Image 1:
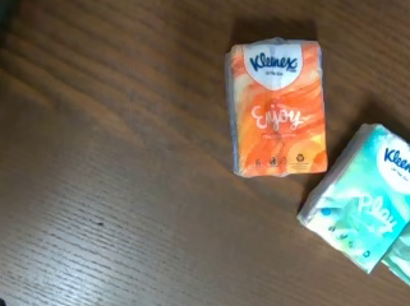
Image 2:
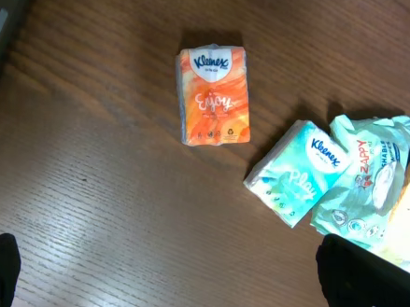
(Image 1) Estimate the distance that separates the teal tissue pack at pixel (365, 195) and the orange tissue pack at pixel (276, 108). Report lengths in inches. Around 2.9 inches.
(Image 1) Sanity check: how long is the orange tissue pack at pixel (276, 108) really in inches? Around 3.0 inches.
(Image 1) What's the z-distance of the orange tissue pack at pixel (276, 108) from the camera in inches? Around 9.1 inches.
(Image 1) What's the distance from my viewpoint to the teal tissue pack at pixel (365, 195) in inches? Around 9.4 inches.
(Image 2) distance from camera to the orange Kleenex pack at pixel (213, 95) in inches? Around 9.1 inches.
